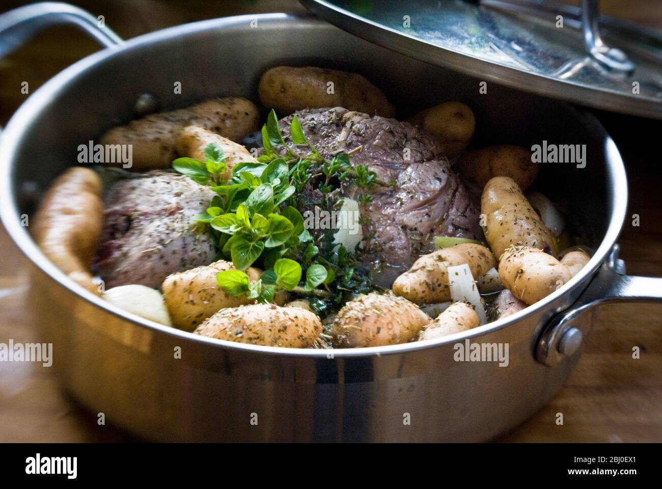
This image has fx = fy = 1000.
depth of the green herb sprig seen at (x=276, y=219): 42 cm
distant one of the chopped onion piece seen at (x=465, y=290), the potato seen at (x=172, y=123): The potato
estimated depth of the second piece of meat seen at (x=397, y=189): 46 cm
